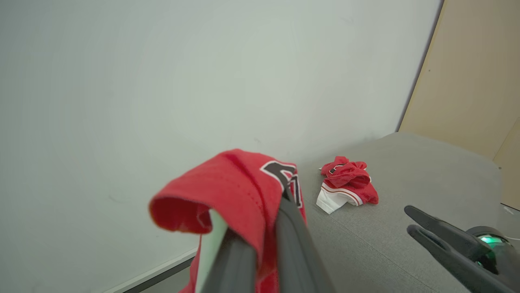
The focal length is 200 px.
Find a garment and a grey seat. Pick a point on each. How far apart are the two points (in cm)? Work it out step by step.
Garment: at (347, 187), depth ≈ 53.4 cm
Grey seat: at (428, 175), depth ≈ 68.9 cm
Offset across the image ≈ 36.8 cm
Depth offset = 68.9 - 53.4 = 15.5 cm
Total distance = √(offset across the image² + depth offset²) = √(36.8² + 15.5²) = 39.9 cm
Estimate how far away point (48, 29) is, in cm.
29.9
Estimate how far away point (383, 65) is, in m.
1.036
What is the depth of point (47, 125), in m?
0.344
